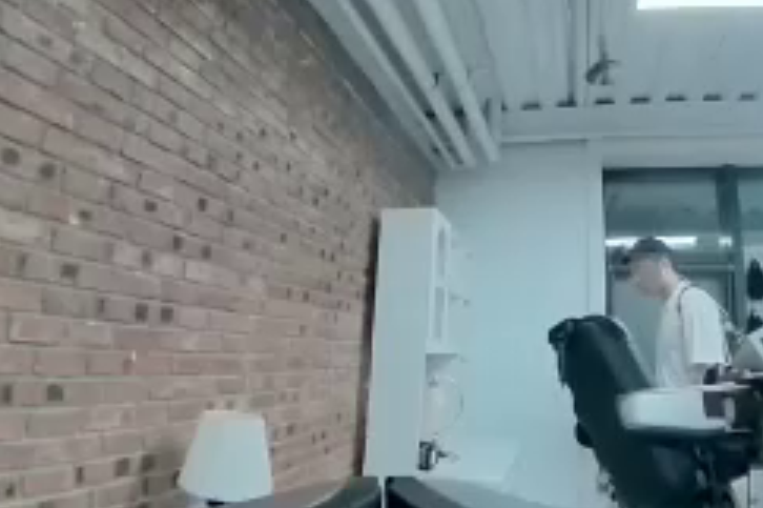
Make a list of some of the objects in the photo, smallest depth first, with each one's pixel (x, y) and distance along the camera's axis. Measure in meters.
1. white lamp shade: [228, 452], 0.985 m
2. white bookshelf: [420, 295], 2.114 m

